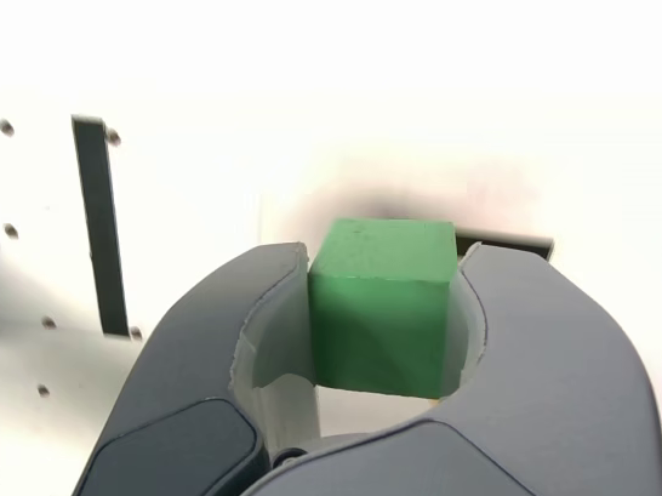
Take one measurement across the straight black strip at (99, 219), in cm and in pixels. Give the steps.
Actual span ≈ 14.7 cm
Opposite edges: (87, 117), (114, 334)
Span in the image = sqrt((114 - 87)^2 + (334 - 117)^2) = 219 px
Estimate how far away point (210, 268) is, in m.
0.307
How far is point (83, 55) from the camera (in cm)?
25.3
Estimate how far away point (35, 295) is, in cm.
32.8
